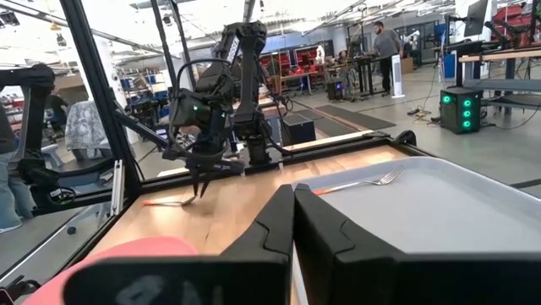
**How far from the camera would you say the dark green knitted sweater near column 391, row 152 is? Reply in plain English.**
I can't tell, because I don't see any dark green knitted sweater.

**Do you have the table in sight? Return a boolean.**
True

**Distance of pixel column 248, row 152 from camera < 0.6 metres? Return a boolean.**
False

